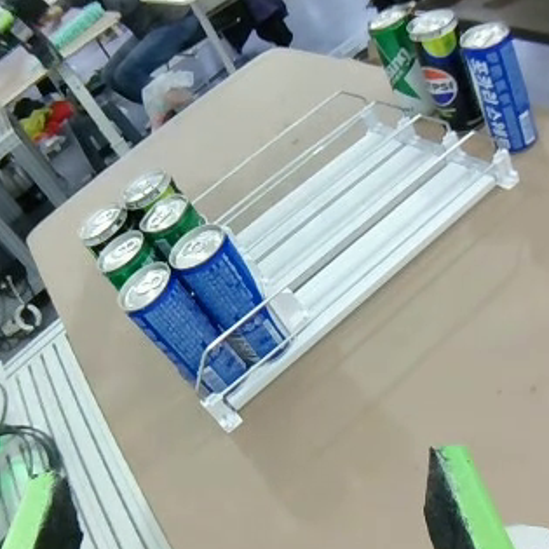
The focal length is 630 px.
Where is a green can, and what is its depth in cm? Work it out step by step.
Position in the image: (171, 215)
Edge pixels: (149, 240), (190, 204)
Span in pixels = sqrt((190 - 149)^2 + (240 - 204)^2) = 55 px
Real span: about 4.9 cm
Depth = focal length * real span / span in pixels = 630 * 4.9 / 55 = 56.1 cm
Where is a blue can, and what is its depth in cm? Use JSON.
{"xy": [206, 258], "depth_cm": 49.2}
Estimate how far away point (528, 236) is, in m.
0.546
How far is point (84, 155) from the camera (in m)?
3.701
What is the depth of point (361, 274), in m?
0.606
